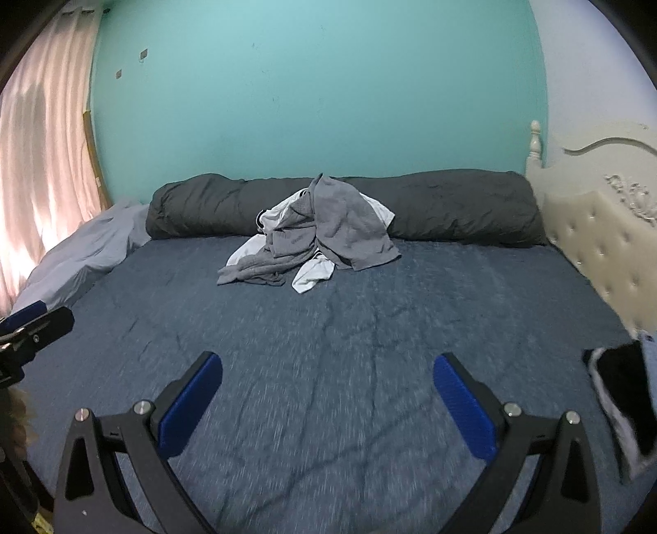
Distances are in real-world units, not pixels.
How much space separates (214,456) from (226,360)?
216mm

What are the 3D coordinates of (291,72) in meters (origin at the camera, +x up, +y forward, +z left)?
(0.979, 0.873, 0.172)

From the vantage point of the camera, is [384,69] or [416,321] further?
[384,69]

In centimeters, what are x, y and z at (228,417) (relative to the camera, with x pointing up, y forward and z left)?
(-24.5, 39.0, 18.1)

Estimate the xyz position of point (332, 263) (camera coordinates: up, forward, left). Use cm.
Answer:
(6.0, 79.3, -1.3)

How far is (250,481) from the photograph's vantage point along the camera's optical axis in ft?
0.97

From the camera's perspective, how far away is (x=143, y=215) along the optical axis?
1.07 metres

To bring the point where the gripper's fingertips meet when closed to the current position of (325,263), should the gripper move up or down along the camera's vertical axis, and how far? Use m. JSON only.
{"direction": "up", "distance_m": 0.098}

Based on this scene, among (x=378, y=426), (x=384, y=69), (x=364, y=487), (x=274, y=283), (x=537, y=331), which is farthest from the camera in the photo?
(x=384, y=69)

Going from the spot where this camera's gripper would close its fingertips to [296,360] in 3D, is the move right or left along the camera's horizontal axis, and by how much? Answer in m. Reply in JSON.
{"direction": "left", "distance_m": 0.065}

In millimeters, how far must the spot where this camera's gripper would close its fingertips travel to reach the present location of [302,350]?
409

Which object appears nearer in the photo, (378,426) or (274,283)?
(378,426)

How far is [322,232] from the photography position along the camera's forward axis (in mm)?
836

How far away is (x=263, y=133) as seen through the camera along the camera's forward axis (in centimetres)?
105.7

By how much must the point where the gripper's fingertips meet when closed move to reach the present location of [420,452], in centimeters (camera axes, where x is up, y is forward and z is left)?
(-23.6, 19.2, -14.7)

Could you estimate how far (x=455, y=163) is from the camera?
3.272ft

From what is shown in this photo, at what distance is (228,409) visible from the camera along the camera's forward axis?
40.2cm

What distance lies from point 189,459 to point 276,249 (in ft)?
2.14

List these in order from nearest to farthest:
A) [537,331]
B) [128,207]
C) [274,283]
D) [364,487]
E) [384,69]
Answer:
[364,487], [537,331], [274,283], [384,69], [128,207]

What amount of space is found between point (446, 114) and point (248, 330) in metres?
1.19

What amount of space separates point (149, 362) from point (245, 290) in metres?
0.34

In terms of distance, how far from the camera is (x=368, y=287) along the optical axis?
2.296ft

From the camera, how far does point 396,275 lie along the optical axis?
74.0cm

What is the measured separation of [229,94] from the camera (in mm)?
948

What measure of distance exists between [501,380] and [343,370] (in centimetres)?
33.2

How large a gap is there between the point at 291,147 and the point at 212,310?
0.86 m

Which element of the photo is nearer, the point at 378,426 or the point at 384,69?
the point at 378,426
